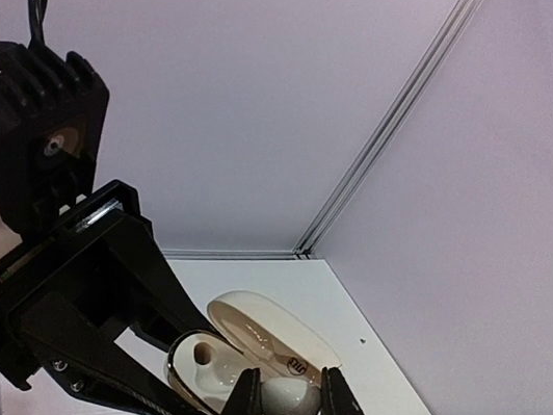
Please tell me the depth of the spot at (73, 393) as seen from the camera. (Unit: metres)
0.121 metres
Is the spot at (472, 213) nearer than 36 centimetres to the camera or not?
No
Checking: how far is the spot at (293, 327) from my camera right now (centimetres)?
11.0 centimetres
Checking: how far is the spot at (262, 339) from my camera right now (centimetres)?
10.9 centimetres
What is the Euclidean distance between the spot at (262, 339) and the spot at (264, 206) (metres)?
0.642 metres
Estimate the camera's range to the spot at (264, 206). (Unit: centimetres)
75.0 centimetres
